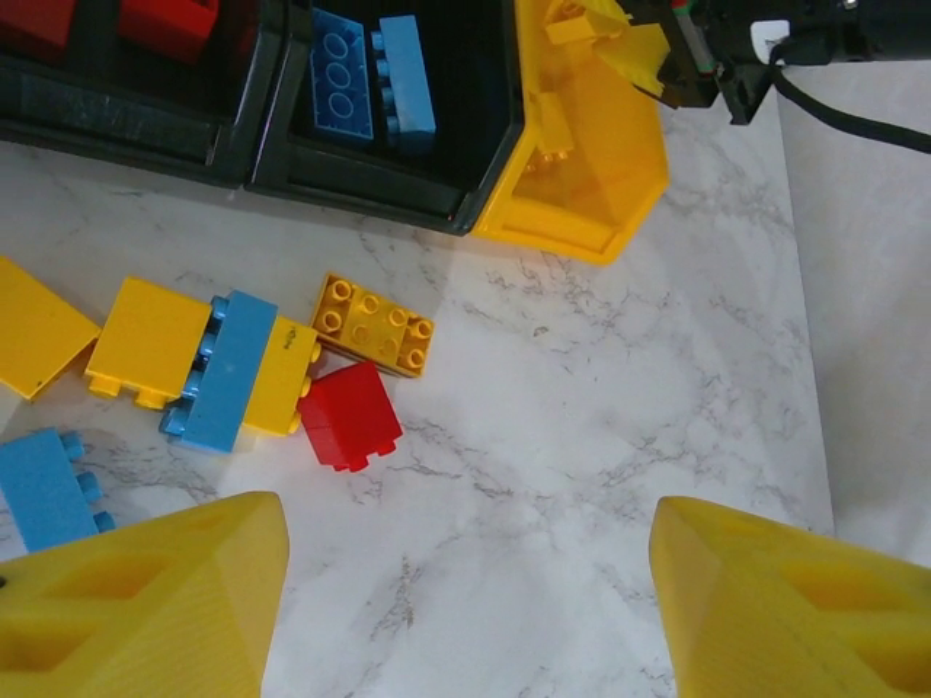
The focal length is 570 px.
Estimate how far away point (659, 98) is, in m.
0.311
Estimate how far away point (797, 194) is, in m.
0.677
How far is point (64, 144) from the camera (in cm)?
20.4
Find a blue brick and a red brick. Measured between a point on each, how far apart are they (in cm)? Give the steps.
Blue brick: at (226, 371), depth ≈ 22.3 cm
Red brick: at (349, 415), depth ≈ 25.1 cm
Gap in the image plane ≈ 4.8 cm
Depth gap = 25.1 − 22.3 = 2.8 cm
Distance = √(gap in the image plane² + depth gap²) = √(4.8² + 2.8²) = 5.6 cm
